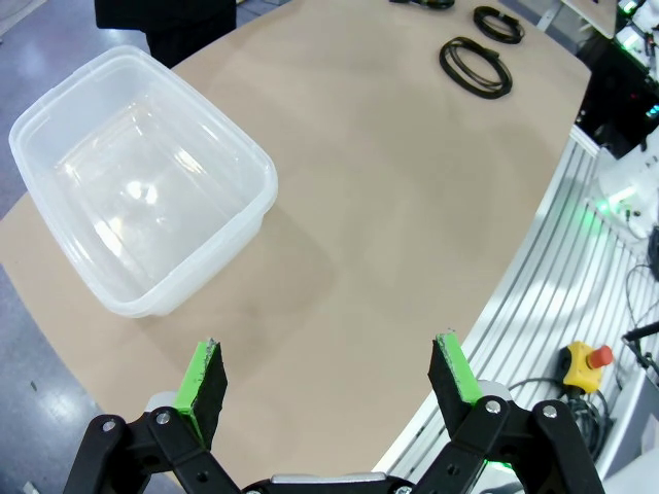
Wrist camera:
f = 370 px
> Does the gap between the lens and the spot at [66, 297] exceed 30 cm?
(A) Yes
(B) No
A
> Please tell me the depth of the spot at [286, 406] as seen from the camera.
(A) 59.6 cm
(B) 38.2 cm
B
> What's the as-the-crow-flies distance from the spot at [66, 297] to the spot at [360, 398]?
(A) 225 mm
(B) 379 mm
B
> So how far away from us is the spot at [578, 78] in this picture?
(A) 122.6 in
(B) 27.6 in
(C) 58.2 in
B
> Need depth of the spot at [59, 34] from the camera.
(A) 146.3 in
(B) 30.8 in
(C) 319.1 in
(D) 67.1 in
D
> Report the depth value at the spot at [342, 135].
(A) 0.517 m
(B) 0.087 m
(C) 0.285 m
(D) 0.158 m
A
